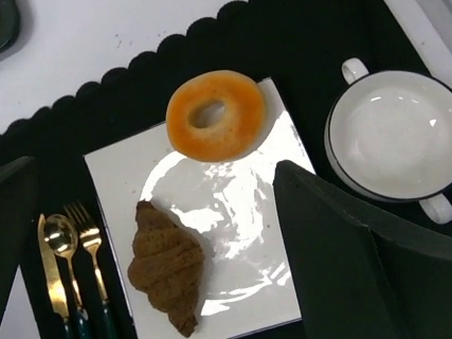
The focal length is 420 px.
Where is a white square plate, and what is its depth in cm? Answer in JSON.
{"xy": [246, 214], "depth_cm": 39.4}
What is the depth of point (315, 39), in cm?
41.1
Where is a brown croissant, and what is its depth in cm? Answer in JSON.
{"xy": [166, 265], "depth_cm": 36.9}
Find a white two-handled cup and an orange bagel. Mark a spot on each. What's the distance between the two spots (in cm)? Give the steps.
White two-handled cup: pixel (399, 129), depth ≈ 35.6 cm
Orange bagel: pixel (216, 114), depth ≈ 38.9 cm
Gap in the image plane ≈ 15.5 cm
Depth gap = 38.9 − 35.6 = 3.3 cm
Distance = √(gap in the image plane² + depth gap²) = √(15.5² + 3.3²) = 15.8 cm
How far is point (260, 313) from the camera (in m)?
0.37
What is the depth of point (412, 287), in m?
0.07
